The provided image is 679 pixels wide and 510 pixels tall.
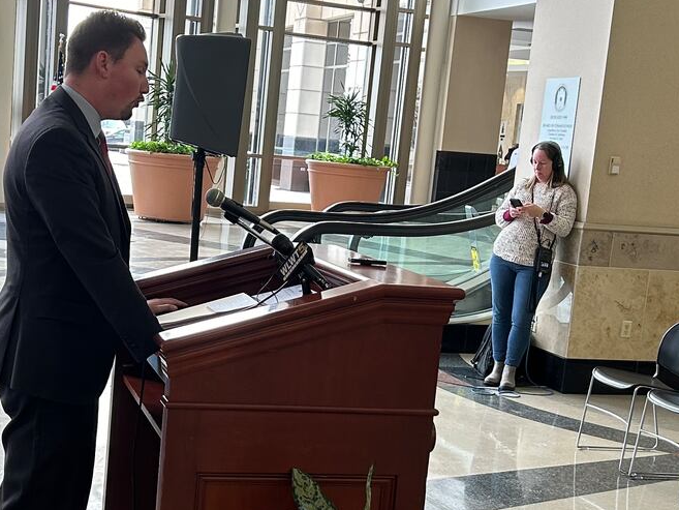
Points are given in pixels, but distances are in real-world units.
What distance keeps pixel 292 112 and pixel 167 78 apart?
10.4ft

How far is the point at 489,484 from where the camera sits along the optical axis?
5434 millimetres

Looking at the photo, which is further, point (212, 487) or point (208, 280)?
point (208, 280)

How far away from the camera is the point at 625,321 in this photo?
25.5 ft

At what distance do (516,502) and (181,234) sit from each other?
929 cm

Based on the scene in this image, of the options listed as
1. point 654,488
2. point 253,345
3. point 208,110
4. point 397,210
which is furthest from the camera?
point 397,210

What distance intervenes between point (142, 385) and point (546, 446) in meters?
3.81

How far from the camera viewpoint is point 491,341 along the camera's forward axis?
7985 mm

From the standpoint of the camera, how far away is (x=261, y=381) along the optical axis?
2601mm

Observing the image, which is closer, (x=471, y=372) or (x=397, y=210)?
(x=471, y=372)

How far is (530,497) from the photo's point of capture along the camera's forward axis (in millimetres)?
5307

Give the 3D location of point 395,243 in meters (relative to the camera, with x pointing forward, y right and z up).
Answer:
(8.64, 0.41, 0.08)

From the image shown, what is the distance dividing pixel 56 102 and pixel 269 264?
36.3 inches

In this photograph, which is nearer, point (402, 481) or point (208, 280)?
point (402, 481)

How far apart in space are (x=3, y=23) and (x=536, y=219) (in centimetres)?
884

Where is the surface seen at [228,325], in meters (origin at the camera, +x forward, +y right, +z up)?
(2.55, -0.25, -0.16)

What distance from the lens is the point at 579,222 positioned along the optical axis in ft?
25.0

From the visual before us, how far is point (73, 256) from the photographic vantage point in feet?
8.61

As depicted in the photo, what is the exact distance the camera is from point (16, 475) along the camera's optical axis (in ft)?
9.23

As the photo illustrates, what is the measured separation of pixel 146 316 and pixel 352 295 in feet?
1.58

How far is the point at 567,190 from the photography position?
7.62m

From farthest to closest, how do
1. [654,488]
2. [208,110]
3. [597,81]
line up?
[597,81]
[654,488]
[208,110]

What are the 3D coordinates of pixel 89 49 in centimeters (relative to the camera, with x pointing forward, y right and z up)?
(285, -63, 51)
